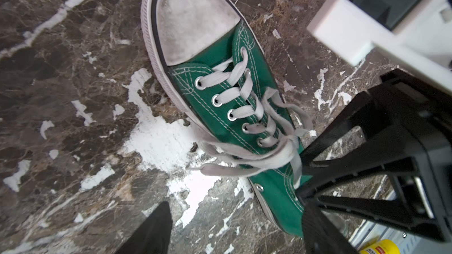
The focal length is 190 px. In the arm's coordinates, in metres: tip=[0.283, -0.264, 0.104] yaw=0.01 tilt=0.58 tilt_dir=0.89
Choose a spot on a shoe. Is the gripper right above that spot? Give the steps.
Shoe: pixel (211, 69)
Spot straight below the gripper: (194, 157)
Offset right in the picture ~ 0.005 m
Offset up in the picture ~ 0.073 m
Picture right, in the arm's axes = (cos(yaw), sin(yaw)) = (cos(0.01), sin(0.01)) = (1.000, 0.010)
Picture up, in the arm's axes = (-sin(yaw), cos(yaw)) = (-0.010, 1.000)
Move = offset right * picture right + offset up * picture up = 0.005 * (1.000, 0.010) + 0.073 * (-0.010, 1.000) = (0.004, 0.073) m
Goal = tip + move = (0.283, -0.264) + (0.004, 0.073) = (0.287, -0.191) m
Distance to move = sqrt(0.004**2 + 0.073**2) = 0.073 m
Lined up (within 0.02 m)? 0.073 >= 0.02, so no
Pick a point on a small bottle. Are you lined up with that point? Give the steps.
Small bottle: pixel (381, 253)
Spot straight below the gripper: (194, 157)
Offset right in the picture ~ 0.266 m
Offset up in the picture ~ -0.158 m
Picture right, in the arm's axes = (cos(yaw), sin(yaw)) = (cos(0.01), sin(0.01)) = (1.000, 0.010)
Picture up, in the arm's axes = (-sin(yaw), cos(yaw)) = (-0.010, 1.000)
Move = offset right * picture right + offset up * picture up = 0.266 * (1.000, 0.010) + (-0.158) * (-0.010, 1.000) = (0.268, -0.155) m
Goal = tip + move = (0.283, -0.264) + (0.268, -0.155) = (0.551, -0.419) m
Distance to move = sqrt(0.268**2 + (-0.155)**2) = 0.310 m
Lined up (within 0.02 m)? 0.310 >= 0.02, so no
